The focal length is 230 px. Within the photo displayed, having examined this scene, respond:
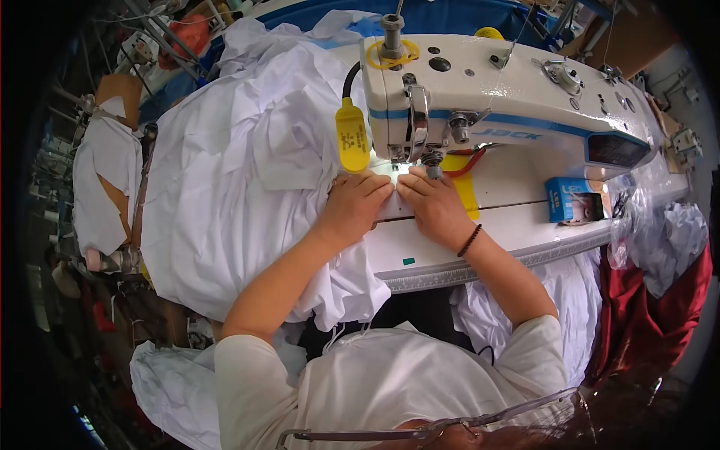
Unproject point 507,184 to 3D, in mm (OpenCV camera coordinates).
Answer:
(230, -68, 356)

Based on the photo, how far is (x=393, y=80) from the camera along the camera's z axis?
0.479 feet

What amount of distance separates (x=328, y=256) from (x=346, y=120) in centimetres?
19.4

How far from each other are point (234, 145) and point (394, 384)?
17.10 inches

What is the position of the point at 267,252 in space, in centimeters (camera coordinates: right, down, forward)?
(-18.5, 5.0, 35.9)

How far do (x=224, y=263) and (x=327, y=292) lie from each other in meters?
0.210

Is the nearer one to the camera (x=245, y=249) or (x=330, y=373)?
(x=330, y=373)

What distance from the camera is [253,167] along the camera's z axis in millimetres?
352

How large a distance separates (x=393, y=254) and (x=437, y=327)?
0.293m

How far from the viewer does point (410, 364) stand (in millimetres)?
262

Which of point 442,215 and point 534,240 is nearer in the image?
point 442,215

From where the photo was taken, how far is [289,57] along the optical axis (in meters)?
0.350

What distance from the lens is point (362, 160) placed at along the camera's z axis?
19.6cm

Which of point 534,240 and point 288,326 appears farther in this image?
point 288,326

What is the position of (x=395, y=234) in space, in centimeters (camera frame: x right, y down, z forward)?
(3.0, 1.8, 35.8)

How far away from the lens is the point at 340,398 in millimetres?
194

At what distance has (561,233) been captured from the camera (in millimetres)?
332

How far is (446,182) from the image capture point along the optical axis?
12.70 inches

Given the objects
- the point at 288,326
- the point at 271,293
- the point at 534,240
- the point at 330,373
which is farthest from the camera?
the point at 288,326

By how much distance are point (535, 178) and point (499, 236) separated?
0.147 metres

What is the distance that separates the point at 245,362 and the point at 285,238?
7.94 inches

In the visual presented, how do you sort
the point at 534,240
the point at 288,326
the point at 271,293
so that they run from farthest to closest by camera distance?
the point at 288,326, the point at 534,240, the point at 271,293

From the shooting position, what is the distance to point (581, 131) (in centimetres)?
15.4
